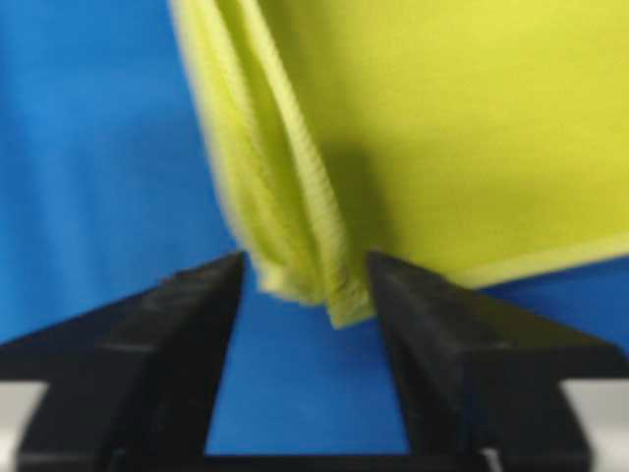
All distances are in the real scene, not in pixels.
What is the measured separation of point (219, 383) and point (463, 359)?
62mm

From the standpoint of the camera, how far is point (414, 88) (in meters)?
0.201

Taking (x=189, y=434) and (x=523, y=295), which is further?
(x=523, y=295)

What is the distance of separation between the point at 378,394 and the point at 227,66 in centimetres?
11.2

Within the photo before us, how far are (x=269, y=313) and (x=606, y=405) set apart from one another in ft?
0.446

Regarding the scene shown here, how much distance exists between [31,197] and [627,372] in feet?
0.639

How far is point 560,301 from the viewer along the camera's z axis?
0.193 meters

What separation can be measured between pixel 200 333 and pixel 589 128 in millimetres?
142

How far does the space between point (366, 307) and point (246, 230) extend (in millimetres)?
44

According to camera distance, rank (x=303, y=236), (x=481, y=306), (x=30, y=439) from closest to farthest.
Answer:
(x=30, y=439), (x=481, y=306), (x=303, y=236)

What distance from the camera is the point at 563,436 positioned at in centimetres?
7.6

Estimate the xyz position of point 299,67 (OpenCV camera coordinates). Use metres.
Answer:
(-0.004, -0.058, 0.208)

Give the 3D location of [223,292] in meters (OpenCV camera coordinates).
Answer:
(-0.018, 0.010, 0.132)

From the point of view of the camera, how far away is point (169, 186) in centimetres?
21.0

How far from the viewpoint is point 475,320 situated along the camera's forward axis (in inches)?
3.93

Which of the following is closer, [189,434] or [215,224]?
[189,434]

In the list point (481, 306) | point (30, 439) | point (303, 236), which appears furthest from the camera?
point (303, 236)

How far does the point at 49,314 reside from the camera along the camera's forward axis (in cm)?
21.2

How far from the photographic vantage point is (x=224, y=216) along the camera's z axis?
0.207 meters

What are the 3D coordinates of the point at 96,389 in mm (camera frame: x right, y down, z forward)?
(-26, 18, 78)

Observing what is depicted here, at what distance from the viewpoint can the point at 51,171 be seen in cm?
21.7

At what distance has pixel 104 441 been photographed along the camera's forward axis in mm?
76

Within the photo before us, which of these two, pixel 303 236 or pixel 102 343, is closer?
pixel 102 343
